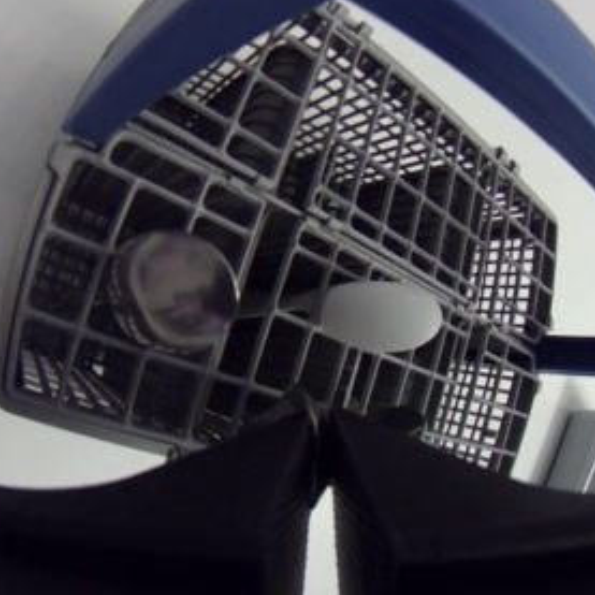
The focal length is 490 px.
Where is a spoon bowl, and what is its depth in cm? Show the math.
Location: (376, 314)
Endpoints: (318, 318), (443, 318)
Size in the image = 443 - 318 = 125 px
Physical size: about 3.5 cm
Distance from the camera = focal length * physical size / size in the image = 490 * 3.5 / 125 = 13.7 cm
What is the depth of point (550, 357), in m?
0.21
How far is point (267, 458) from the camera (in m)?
0.07
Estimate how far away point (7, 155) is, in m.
0.18
